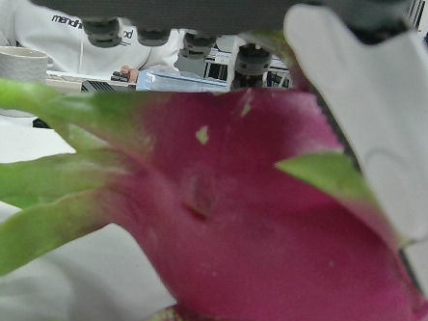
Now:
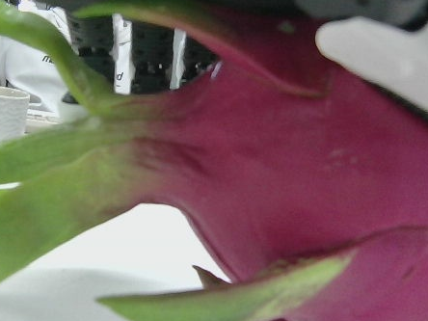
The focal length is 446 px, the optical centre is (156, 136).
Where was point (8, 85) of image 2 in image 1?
[19, 45]
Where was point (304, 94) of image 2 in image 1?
moved
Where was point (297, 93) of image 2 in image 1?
moved
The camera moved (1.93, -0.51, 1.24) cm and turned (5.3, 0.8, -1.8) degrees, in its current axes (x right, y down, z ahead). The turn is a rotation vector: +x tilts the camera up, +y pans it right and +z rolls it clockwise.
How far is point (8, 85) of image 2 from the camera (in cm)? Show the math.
In image 1: (19, 45)
Lens distortion: small
Corrected for the turn = (19, 45) rotated by (-5.3, -0.8, 1.8) degrees = (17, 83)
Disparity in x = 17 - 8 = 9 px, too small to triangulate
Depth ≈ 132.9 cm
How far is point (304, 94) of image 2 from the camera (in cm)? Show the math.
In image 1: it moved, so can't triangulate
Depth ≈ 9.5 cm
